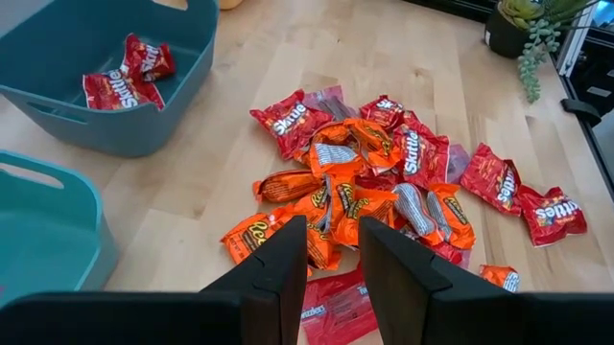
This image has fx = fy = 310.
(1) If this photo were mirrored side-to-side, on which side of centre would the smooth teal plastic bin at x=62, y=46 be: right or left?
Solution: Right.
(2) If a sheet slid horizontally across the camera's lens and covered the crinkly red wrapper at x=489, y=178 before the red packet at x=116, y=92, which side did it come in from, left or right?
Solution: Right.
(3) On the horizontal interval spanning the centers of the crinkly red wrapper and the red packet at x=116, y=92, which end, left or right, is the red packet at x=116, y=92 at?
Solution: Left.
